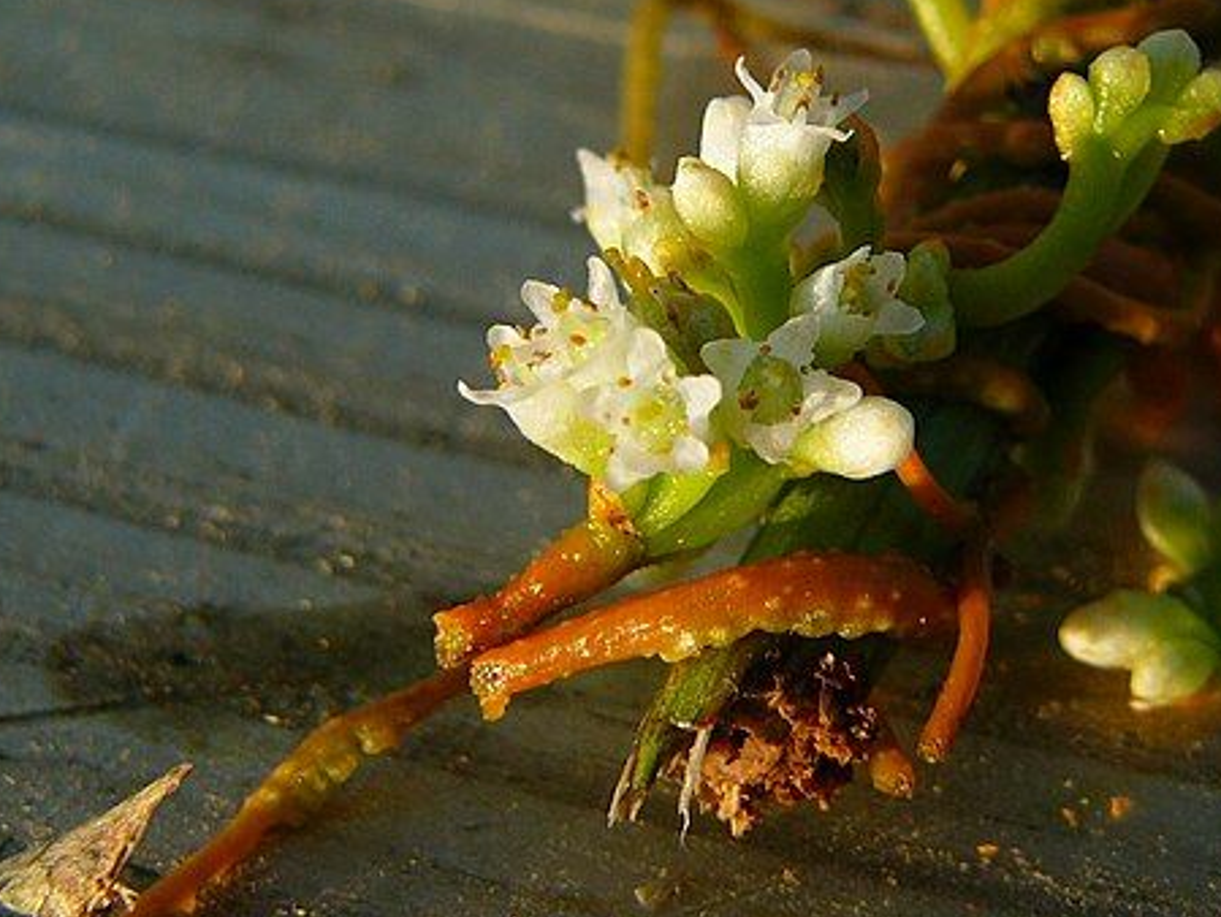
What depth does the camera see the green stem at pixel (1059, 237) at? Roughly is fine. 83 mm, roughly.
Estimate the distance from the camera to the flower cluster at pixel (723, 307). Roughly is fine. 78 mm.
